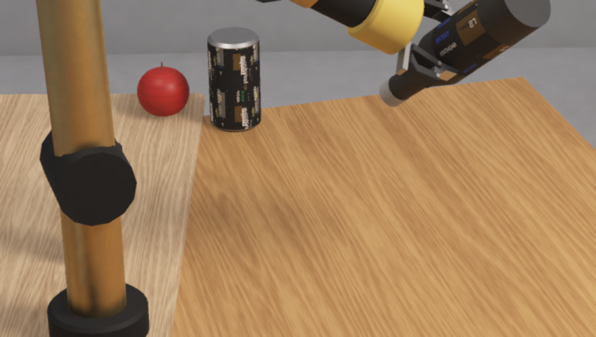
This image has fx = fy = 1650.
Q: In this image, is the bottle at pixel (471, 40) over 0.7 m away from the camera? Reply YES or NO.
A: YES
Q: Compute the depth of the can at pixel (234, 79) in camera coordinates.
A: around 2.08 m
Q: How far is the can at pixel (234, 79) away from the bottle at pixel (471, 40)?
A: around 0.52 m
